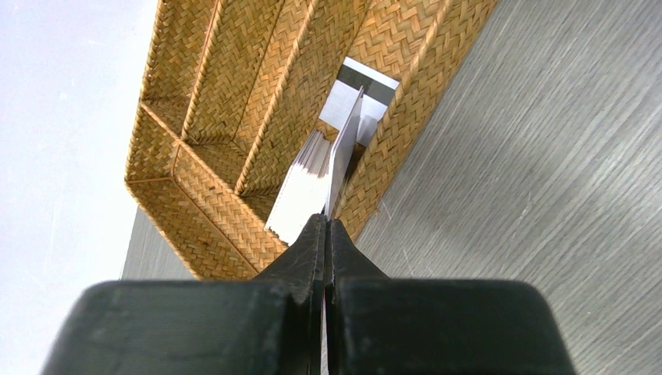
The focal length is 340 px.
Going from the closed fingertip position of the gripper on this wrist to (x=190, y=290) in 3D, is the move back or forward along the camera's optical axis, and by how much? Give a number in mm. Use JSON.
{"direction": "back", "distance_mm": 115}

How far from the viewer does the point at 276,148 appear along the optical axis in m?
0.28

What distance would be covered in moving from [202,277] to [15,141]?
249mm

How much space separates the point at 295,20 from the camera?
0.30m

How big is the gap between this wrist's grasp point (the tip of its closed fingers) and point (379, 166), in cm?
8.6

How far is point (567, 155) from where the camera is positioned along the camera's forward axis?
0.20m

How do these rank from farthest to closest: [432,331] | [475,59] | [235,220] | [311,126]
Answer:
[235,220] > [311,126] > [475,59] > [432,331]

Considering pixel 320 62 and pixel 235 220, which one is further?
pixel 235 220

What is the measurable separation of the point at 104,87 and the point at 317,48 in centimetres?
28.6

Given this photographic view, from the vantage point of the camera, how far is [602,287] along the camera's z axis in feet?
0.64

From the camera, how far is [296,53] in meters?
0.23

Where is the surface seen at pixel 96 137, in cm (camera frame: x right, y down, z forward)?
(-28.9, -6.2, 40.8)

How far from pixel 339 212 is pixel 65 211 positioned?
41.0cm

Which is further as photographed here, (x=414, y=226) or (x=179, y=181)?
(x=179, y=181)

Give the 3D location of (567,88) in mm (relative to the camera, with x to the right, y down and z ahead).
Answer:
(138, -59, 196)

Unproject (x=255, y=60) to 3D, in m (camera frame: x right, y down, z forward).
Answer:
(-0.074, -0.123, 0.322)

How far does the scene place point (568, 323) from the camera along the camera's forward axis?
0.679 ft

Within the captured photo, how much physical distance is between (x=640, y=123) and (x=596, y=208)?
0.165 feet

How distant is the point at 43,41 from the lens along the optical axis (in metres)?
0.32

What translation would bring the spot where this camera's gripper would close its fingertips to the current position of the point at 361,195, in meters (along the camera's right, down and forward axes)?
(0.023, -0.012, 0.080)

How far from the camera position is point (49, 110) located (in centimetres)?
35.6

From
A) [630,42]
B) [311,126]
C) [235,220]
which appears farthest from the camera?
[235,220]

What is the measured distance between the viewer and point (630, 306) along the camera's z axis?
0.622 feet

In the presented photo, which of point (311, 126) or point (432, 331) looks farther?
point (311, 126)

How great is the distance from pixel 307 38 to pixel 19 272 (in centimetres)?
49.3

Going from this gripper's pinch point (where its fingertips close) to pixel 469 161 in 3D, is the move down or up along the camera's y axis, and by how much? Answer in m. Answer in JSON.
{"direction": "up", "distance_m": 0.036}

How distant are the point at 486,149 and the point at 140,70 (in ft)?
1.29
